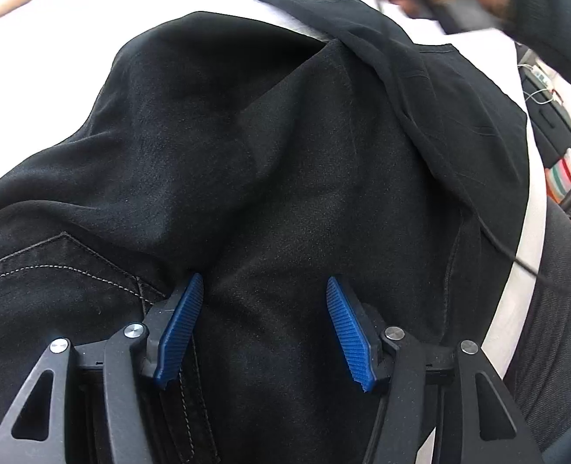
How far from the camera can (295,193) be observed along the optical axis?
0.131 m

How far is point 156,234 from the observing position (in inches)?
4.13

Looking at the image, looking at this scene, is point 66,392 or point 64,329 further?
point 64,329

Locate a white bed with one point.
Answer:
(53, 30)

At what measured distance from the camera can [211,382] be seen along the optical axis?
0.360ft

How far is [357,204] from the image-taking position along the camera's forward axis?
0.430 ft

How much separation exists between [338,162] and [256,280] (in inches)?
2.70

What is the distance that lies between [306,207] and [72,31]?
0.356m

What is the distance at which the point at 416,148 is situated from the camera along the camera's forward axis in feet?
0.466

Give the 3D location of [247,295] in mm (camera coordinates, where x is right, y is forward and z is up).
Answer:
(-17, 117, -28)

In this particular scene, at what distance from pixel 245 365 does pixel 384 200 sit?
0.347 ft

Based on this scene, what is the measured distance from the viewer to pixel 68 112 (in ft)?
0.435

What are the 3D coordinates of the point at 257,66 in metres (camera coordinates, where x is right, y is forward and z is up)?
(-0.017, 0.148, 0.104)

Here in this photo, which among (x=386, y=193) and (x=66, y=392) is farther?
(x=386, y=193)

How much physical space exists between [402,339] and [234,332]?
0.076m

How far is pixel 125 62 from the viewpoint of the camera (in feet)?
0.375

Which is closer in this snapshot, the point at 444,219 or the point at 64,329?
the point at 64,329

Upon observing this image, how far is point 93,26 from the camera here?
188 millimetres
